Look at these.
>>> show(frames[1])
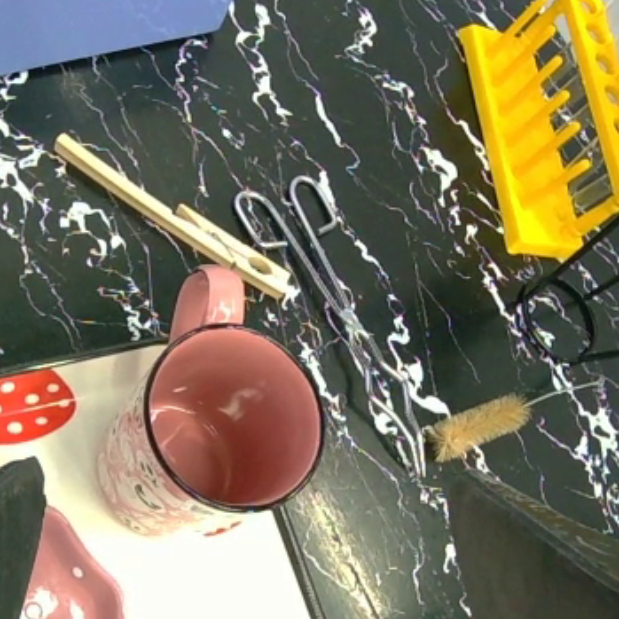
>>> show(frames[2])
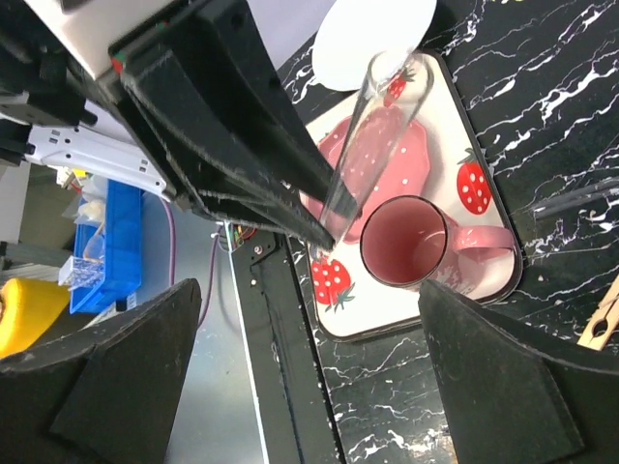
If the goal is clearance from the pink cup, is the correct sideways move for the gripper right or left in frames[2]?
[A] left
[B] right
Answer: [A] left
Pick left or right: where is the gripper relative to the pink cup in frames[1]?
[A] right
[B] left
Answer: [A] right
